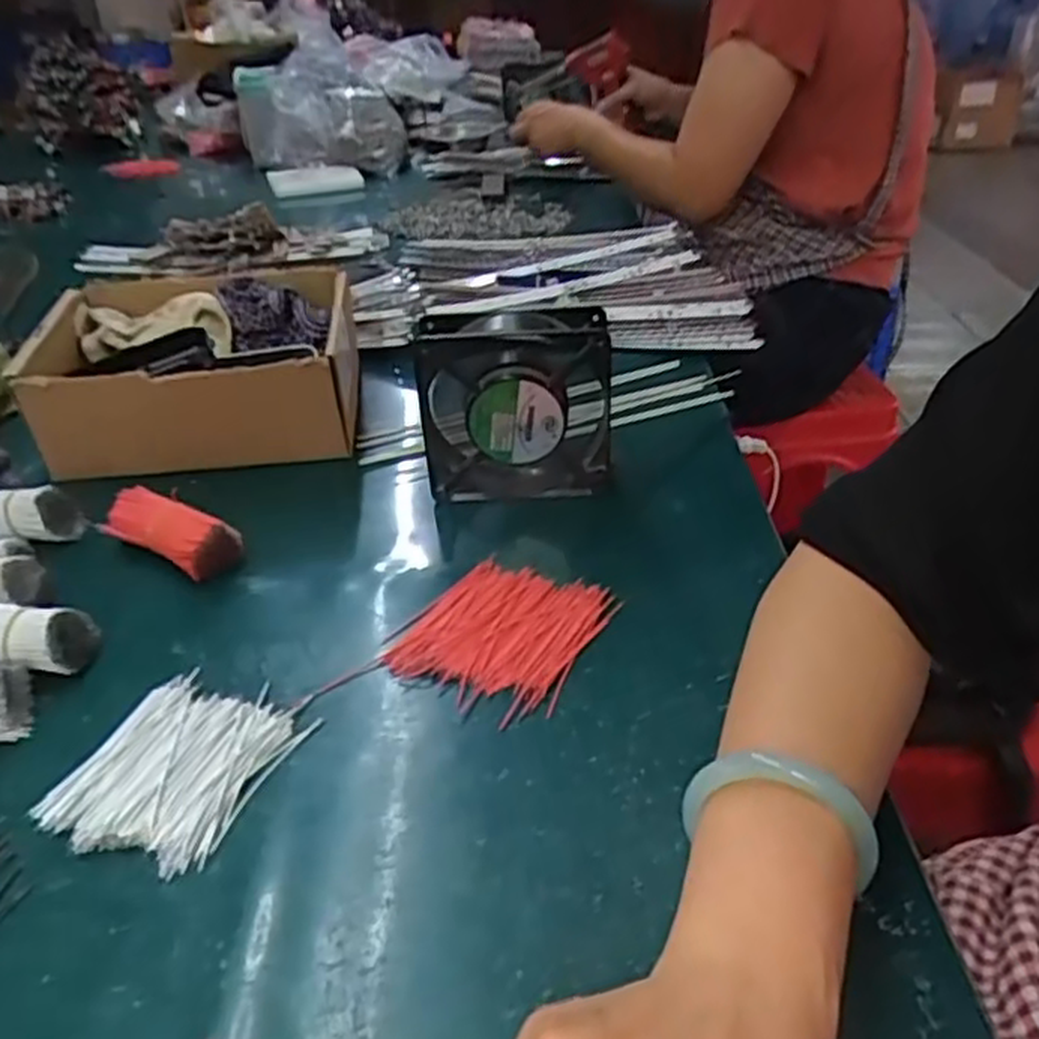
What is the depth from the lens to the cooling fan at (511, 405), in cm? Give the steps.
Opposite edges: (418, 405), (610, 405)
Real size across the view: about 12.4 cm
Size in the image = 610 - 418 = 192 px
Focal length: about 870 px
Distance from the camera = focal length * real size / size in the image = 870 * 12.4 / 192 = 56.2 cm
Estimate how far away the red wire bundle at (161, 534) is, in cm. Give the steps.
Opposite edges: (115, 498), (238, 563)
Real size across the view: about 8.5 cm
Size in the image = sqrt((238 - 115)^2 + (563 - 498)^2) = 139 px
Distance from the camera = focal length * real size / size in the image = 870 * 8.5 / 139 = 53.2 cm
